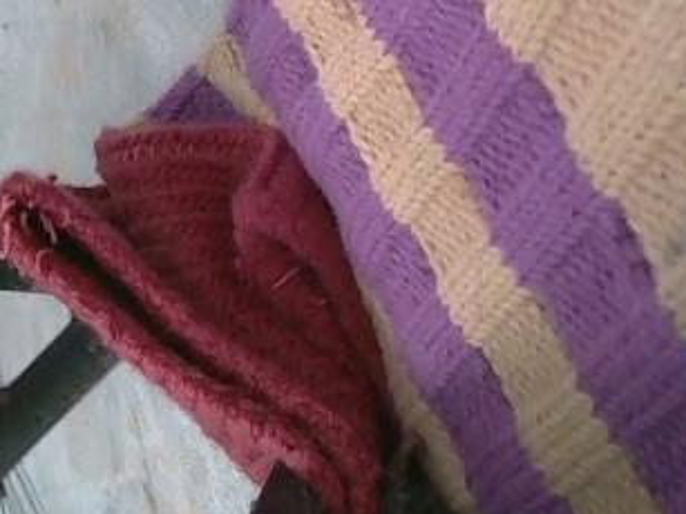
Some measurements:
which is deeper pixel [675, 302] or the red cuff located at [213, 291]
the red cuff located at [213, 291]
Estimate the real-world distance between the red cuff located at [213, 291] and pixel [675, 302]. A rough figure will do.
6cm
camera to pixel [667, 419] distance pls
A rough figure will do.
7cm
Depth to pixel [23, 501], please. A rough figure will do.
56cm
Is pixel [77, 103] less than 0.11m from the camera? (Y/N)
N
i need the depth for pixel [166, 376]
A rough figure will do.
10cm
